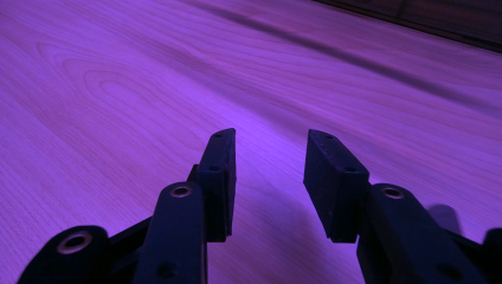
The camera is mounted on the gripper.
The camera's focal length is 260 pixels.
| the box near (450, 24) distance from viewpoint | 17.2 centimetres |
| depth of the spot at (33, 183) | 14.1 centimetres |
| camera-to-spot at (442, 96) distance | 14.9 centimetres |
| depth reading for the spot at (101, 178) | 13.9 centimetres |
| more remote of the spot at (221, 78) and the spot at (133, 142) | the spot at (221, 78) |
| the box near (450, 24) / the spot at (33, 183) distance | 27.6 centimetres |
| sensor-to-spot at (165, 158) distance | 14.2 centimetres |
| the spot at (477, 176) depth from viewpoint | 12.0 centimetres |
